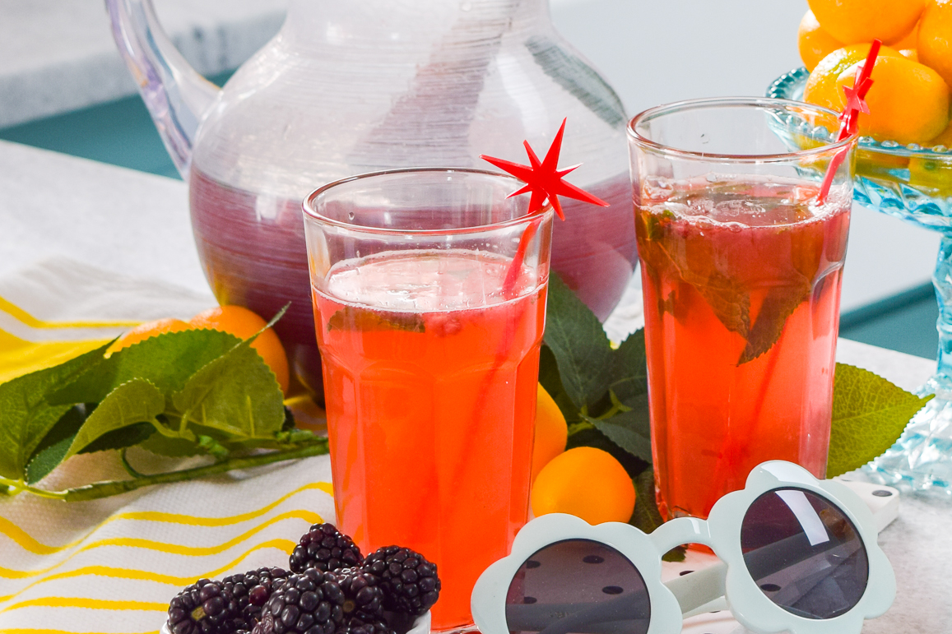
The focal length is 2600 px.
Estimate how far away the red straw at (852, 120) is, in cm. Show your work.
Edges: (878, 40), (819, 202)
True span: about 5.5 cm
Span in pixels = sqrt((878 - 819)^2 + (202 - 40)^2) = 172 px
Distance from the camera = focal length * true span / span in pixels = 2600 * 5.5 / 172 = 83.1 cm
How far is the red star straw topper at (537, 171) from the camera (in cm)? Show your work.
Edges: (561, 121), (606, 205)
True span: about 3.0 cm
Span in pixels = sqrt((606 - 561)^2 + (205 - 121)^2) = 95 px
Distance from the camera = focal length * true span / span in pixels = 2600 * 3.0 / 95 = 82.1 cm
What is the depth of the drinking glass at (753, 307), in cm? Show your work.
Edges: (677, 104), (706, 515)
True span: about 12.9 cm
Span in pixels = sqrt((706 - 677)^2 + (515 - 104)^2) = 412 px
Distance from the camera = focal length * true span / span in pixels = 2600 * 12.9 / 412 = 81.4 cm
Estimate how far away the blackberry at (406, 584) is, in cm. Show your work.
Edges: (370, 552), (410, 628)
True span: about 2.3 cm
Span in pixels = sqrt((410 - 370)^2 + (628 - 552)^2) = 86 px
Distance from the camera = focal length * true span / span in pixels = 2600 * 2.3 / 86 = 69.5 cm
